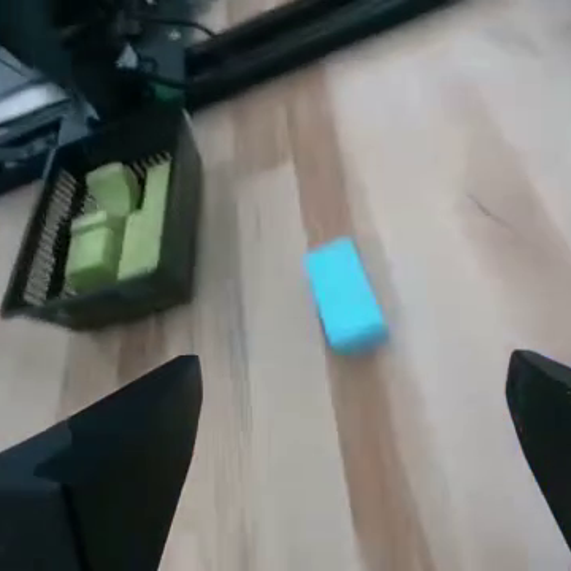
Input: If the robot clears objects from right to left in the image, which does it pick first, the light blue bar block located at column 354, row 324 or the green block located at column 111, row 181?
Output: The light blue bar block
Input: If the light blue bar block located at column 354, row 324 and the green block located at column 111, row 181 were packed in a box in reverse order from how the photo shows them, which side would the light blue bar block located at column 354, row 324 be on, left or right?
Output: Left
Input: Would it be accurate to say the light blue bar block located at column 354, row 324 is farther from the camera than the green block located at column 111, row 181?
Output: No
Input: If you read the photo like a line of English text, does the black bin located at column 146, row 140 come after or before the middle?
Output: Before
